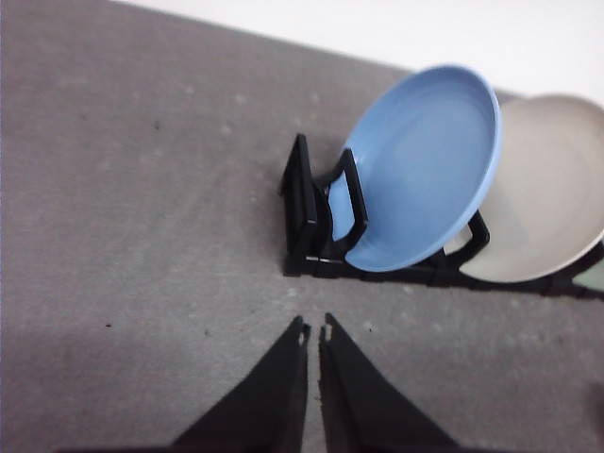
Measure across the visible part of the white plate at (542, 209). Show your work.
Physical size ≈ 18.7 cm
Edge pixels: (525, 279), (571, 97)
Size in the image = √((571 - 525)² + (279 - 97)²) = 188 px
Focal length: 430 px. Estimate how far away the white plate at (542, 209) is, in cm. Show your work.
Depth = focal length × physical size / size in the image = 430 × 18.7 / 188 = 42.8 cm
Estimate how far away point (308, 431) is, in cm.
32.3
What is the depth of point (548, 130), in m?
0.44
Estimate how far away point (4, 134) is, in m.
0.42
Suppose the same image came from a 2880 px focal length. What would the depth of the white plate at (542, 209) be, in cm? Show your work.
Depth = focal length × physical size / size in the image = 2880 × 18.7 / 188 = 286.5 cm
